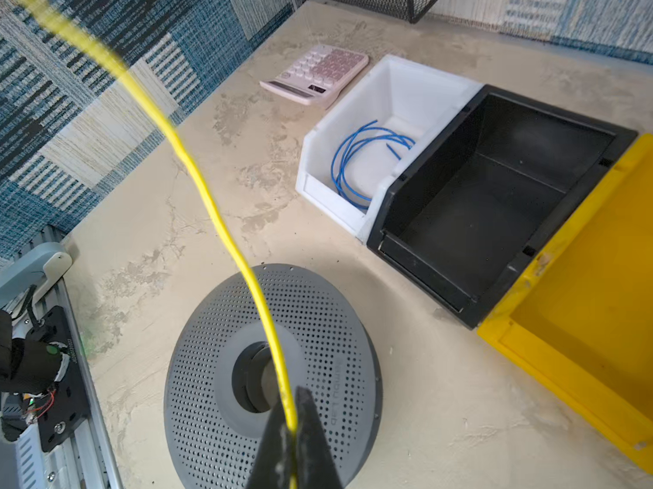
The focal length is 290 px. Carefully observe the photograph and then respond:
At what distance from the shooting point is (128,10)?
477 millimetres

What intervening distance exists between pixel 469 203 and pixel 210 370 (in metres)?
0.31

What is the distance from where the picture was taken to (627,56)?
1.292 feet

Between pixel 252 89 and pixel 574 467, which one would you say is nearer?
pixel 574 467

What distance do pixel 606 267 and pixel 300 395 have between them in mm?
320

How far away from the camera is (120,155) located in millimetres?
584

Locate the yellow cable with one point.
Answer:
[211, 212]

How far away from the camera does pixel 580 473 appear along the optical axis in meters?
0.24

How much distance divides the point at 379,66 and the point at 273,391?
36.7 cm

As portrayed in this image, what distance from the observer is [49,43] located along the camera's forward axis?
428 mm

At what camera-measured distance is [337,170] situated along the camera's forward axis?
393 millimetres

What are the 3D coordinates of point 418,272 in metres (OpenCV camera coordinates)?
(0.084, 0.025, 0.290)

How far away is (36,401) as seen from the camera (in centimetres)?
36.2

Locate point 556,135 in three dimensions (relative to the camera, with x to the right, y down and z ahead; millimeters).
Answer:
(202, -91, 289)

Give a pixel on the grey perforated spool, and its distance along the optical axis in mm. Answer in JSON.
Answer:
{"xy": [323, 310], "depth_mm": 265}

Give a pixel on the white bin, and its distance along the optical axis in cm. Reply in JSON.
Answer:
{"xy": [414, 80], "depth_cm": 35.3}

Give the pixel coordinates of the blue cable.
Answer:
[338,175]

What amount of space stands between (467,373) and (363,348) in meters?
0.10

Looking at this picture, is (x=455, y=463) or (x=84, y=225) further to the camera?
(x=84, y=225)

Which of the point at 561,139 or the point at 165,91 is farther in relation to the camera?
the point at 165,91

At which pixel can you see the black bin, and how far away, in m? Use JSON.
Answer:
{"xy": [553, 110], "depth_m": 0.280}

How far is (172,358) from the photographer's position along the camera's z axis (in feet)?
0.92
